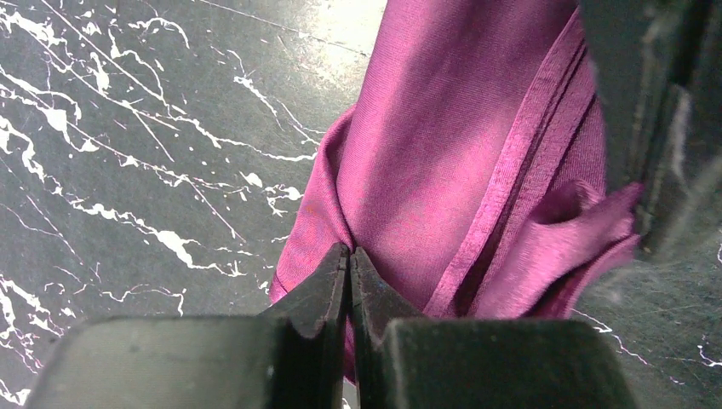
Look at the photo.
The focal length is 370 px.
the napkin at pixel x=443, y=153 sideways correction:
0.034 m to the right
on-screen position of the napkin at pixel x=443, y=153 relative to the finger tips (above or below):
above
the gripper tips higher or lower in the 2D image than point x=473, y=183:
lower
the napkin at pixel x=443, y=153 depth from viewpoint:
0.131 m
